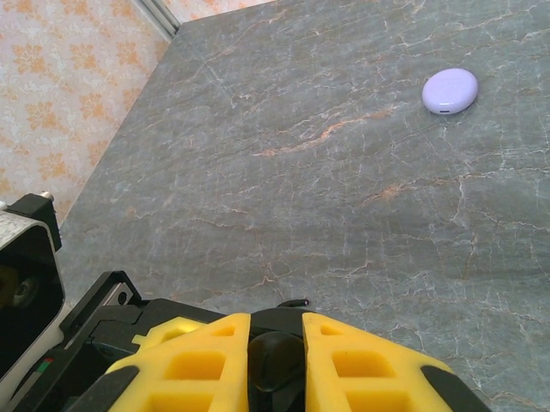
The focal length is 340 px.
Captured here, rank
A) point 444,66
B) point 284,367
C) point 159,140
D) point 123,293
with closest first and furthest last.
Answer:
point 284,367, point 123,293, point 444,66, point 159,140

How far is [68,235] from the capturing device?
22.17 inches

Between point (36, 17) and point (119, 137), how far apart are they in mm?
240

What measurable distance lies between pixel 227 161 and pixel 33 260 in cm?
36.7

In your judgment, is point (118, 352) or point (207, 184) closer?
point (118, 352)

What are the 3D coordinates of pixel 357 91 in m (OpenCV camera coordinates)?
(0.095, -0.135, 0.403)

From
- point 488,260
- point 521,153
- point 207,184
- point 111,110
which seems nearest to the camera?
point 488,260

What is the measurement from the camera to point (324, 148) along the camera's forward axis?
38.8 cm

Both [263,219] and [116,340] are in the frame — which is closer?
[116,340]

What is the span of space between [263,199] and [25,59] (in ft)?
1.708

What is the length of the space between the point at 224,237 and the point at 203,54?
1.306 ft

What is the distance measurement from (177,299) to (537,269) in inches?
13.60

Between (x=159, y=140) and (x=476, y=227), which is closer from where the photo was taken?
(x=476, y=227)

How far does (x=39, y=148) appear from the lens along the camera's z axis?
2.021ft

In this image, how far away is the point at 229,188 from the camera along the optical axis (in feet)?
1.415

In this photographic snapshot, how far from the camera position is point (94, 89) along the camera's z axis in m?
0.675

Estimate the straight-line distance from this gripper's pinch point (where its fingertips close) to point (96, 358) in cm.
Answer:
8.0

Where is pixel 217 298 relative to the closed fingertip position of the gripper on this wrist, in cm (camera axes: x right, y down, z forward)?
(-6.6, 6.8, 27.1)

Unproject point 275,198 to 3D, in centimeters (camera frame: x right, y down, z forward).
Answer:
(-0.3, -0.5, 38.8)

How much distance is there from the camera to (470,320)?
0.249m

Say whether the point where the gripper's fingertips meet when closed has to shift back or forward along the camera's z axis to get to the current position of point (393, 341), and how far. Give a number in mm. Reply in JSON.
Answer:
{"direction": "forward", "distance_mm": 173}

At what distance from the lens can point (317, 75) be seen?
0.448 meters

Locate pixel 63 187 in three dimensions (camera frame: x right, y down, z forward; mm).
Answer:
(-426, -31, 659)

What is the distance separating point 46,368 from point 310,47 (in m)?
0.479

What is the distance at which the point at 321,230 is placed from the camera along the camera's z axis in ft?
1.119

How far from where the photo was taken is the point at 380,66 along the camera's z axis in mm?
404

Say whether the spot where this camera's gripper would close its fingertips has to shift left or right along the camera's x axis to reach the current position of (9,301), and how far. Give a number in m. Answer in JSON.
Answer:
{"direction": "left", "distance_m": 0.076}
